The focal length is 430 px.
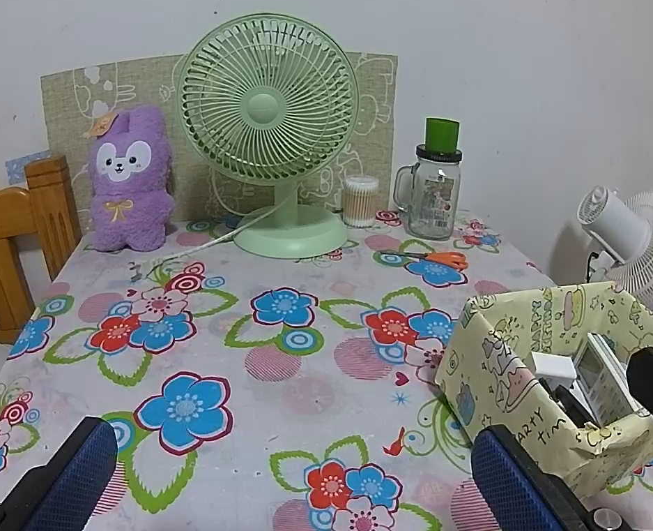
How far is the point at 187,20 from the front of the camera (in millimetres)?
567

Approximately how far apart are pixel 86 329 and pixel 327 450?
0.994 ft

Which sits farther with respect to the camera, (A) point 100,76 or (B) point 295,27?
(A) point 100,76

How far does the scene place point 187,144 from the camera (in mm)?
657

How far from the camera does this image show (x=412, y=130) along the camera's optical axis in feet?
2.394

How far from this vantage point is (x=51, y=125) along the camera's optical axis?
22.84 inches

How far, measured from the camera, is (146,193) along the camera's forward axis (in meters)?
0.581

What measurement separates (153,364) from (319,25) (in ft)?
1.840

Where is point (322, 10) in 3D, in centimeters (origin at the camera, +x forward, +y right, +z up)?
(60.5, 0.1, 41.1)

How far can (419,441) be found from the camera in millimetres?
312

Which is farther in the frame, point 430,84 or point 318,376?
point 430,84

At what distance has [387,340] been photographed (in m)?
0.431

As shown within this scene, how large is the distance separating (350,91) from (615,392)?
16.33 inches

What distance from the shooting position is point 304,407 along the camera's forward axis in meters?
0.343

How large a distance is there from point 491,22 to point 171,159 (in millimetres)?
617

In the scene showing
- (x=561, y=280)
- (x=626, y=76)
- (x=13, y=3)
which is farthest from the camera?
(x=561, y=280)

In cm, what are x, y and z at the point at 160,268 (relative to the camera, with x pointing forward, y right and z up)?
(55.2, -22.4, -0.2)

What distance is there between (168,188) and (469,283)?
49.7cm

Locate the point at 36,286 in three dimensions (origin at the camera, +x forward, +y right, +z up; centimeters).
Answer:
(68.0, -54.8, -3.1)

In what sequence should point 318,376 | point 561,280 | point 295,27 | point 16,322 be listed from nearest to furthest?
point 318,376 < point 295,27 < point 16,322 < point 561,280

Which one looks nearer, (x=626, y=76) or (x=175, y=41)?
(x=175, y=41)

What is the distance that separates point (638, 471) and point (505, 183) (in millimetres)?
652

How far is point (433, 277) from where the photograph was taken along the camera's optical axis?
0.553m
